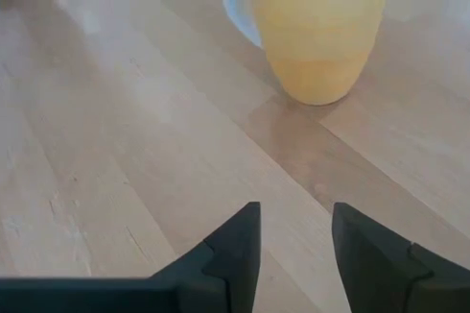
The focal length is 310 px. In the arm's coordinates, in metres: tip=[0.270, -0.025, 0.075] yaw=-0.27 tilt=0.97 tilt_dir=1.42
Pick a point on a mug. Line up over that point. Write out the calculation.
Mug: at (313, 34)
Going straight down, the gripper lands at: (313, 289)
Offset right in the image ≈ 0.014 m
Offset up in the image ≈ 0.125 m
Image right, in the arm's axes = (cos(yaw), sin(yaw)) = (cos(-0.27), sin(-0.27)) = (0.964, -0.267)
Image up, in the arm's axes = (-sin(yaw), cos(yaw)) = (0.267, 0.964)
Move = offset right · image right + offset up · image up = 0.014 · (0.964, -0.267) + 0.125 · (0.267, 0.964) = (0.047, 0.117) m
Goal = tip + move = (0.270, -0.025) + (0.047, 0.117) = (0.317, 0.092) m
Length of the move = √(0.047² + 0.117²) = 0.126 m
Already lined up (within 0.02 m)? 0.126 ≥ 0.02, so no
